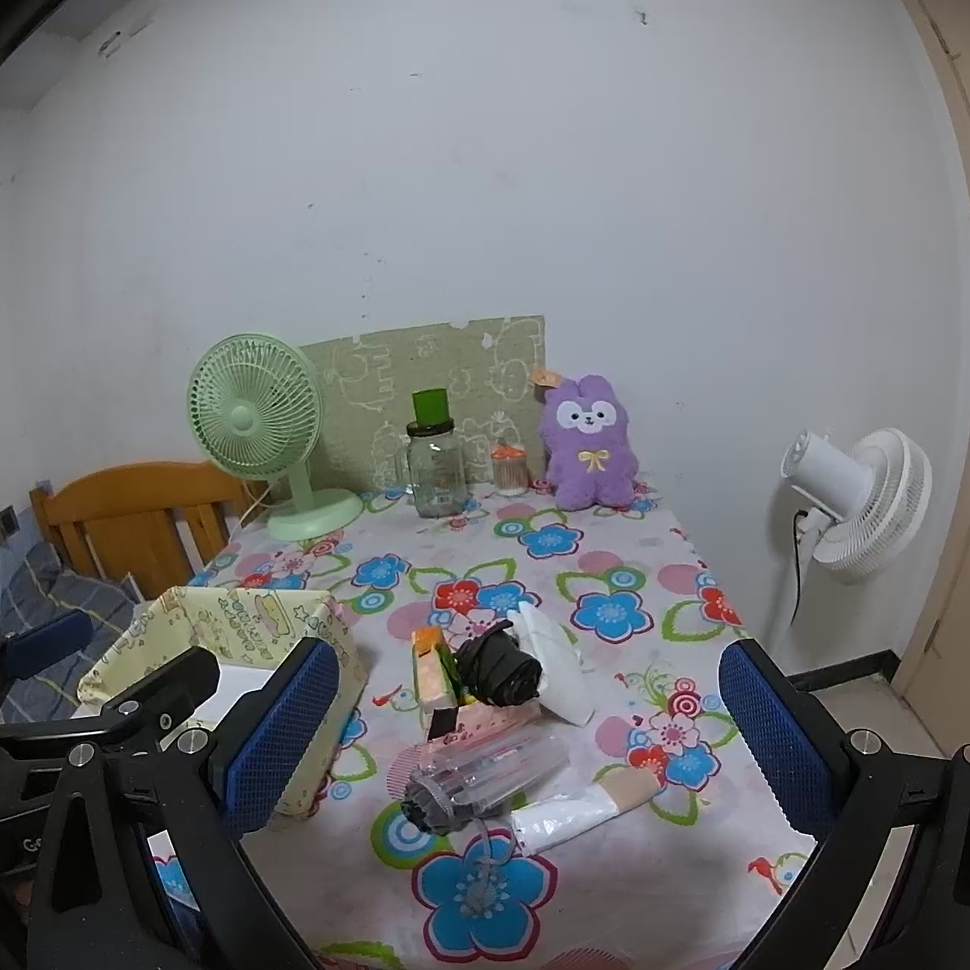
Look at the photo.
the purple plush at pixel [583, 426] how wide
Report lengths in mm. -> 124 millimetres
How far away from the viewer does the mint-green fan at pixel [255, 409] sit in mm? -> 532 millimetres
